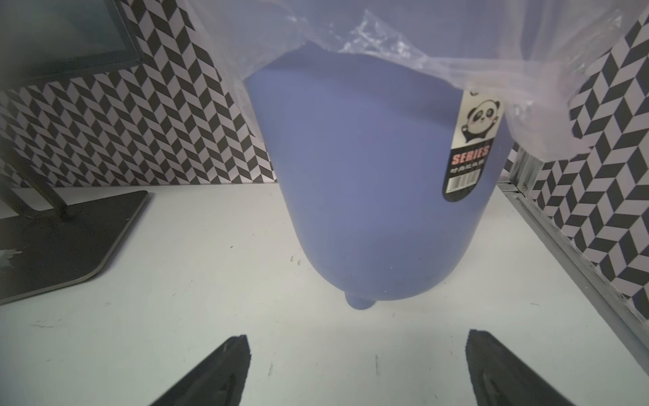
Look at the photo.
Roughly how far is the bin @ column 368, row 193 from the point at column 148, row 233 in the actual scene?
399 mm

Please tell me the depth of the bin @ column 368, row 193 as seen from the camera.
120 mm

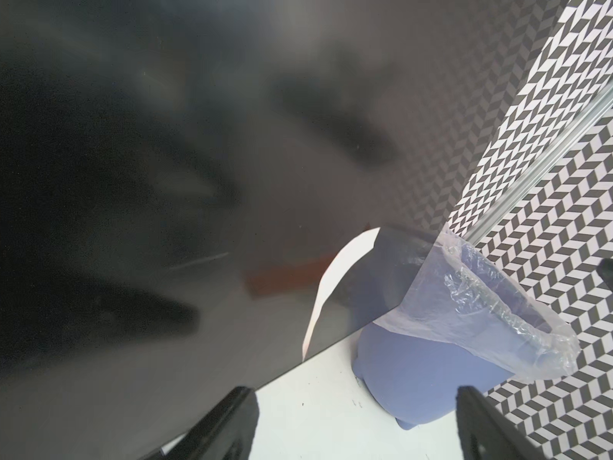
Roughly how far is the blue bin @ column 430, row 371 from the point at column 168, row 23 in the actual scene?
419 mm

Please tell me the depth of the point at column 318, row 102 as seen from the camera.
74 mm

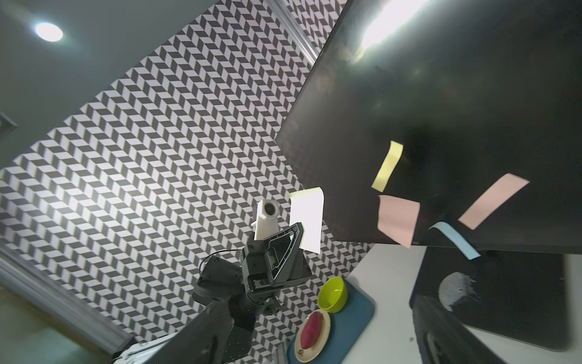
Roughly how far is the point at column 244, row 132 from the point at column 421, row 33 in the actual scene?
557 mm

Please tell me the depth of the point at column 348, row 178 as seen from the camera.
399 mm

